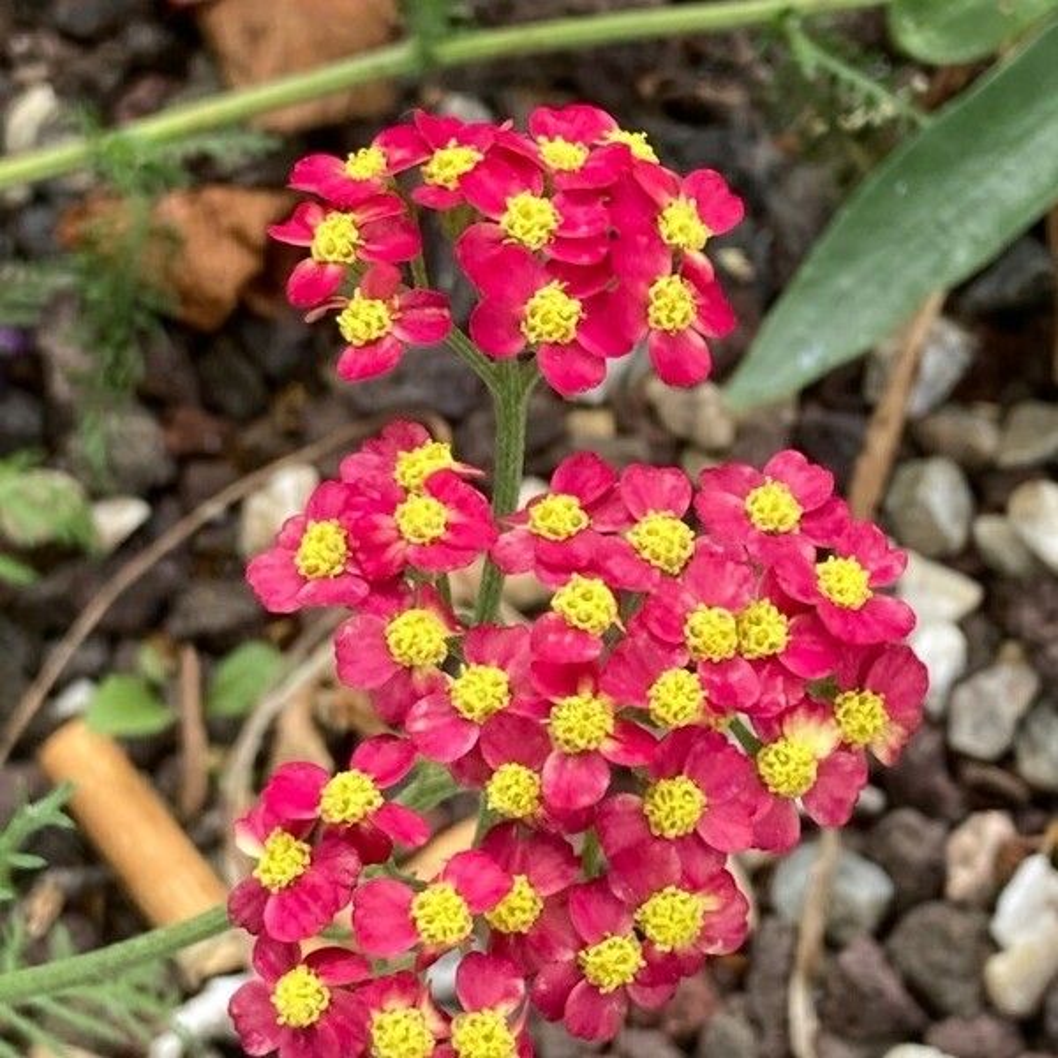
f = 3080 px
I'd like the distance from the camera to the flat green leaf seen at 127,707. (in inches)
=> 8.4
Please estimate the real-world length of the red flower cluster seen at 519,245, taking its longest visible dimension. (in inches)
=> 0.8
